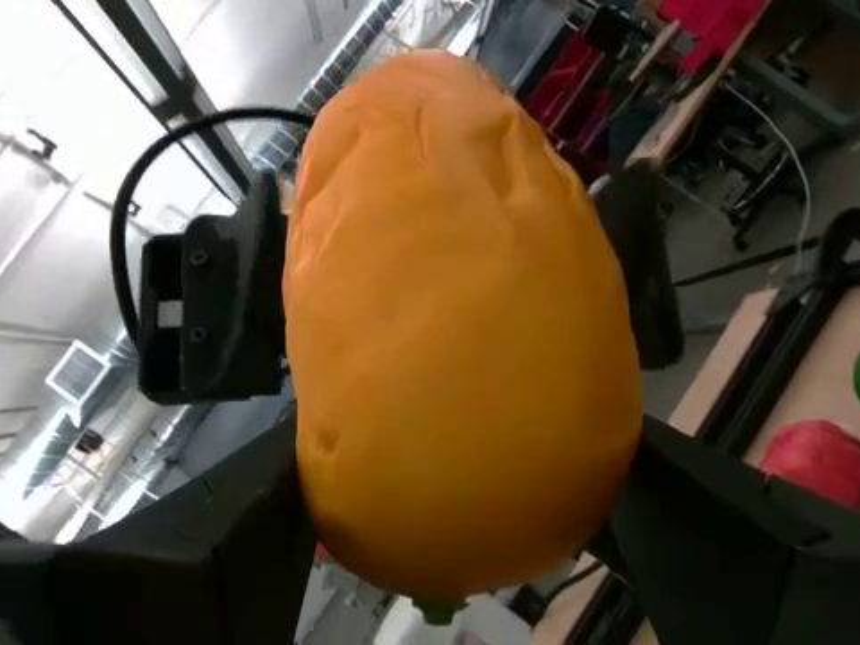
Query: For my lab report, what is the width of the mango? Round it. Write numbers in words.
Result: Five centimetres.
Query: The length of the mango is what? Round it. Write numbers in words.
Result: Eight centimetres.
